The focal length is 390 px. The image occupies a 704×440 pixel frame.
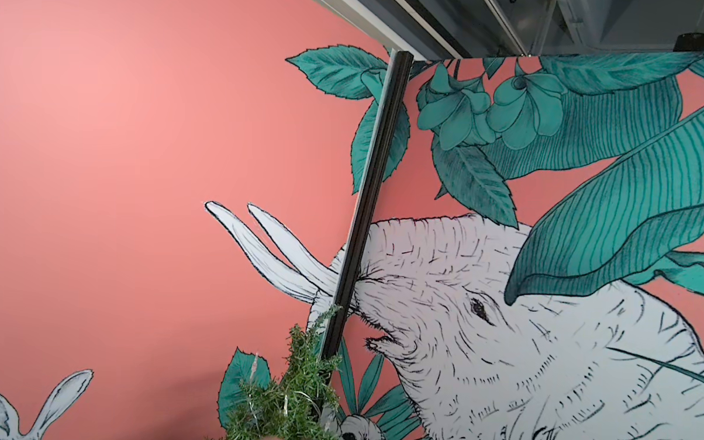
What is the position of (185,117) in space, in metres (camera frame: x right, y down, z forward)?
(-0.268, -0.154, 0.603)

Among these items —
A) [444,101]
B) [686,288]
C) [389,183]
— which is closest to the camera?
[686,288]

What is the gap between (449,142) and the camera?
0.897m

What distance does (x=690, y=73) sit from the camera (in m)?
0.680

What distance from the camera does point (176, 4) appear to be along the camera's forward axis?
559mm

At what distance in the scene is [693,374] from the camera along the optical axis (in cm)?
65.0

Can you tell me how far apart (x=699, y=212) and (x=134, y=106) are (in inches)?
32.98

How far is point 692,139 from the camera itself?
672 millimetres

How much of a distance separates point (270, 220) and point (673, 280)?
667 mm

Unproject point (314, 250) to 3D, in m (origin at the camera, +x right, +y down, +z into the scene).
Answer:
(-0.094, 0.069, 0.922)

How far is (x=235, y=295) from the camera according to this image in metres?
0.765

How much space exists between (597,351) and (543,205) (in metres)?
0.246

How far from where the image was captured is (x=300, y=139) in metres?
0.816

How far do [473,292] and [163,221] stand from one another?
0.614 meters

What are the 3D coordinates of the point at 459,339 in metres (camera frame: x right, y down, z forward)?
(0.215, 0.234, 0.850)

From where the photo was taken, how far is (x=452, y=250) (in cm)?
87.3

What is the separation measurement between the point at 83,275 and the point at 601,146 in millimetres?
852

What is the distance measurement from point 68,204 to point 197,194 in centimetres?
20.3

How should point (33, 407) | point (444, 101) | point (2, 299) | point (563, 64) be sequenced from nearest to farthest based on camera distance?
1. point (2, 299)
2. point (33, 407)
3. point (563, 64)
4. point (444, 101)

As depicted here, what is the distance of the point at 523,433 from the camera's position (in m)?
0.768

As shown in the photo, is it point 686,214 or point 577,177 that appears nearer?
point 686,214

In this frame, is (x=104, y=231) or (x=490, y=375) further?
(x=490, y=375)
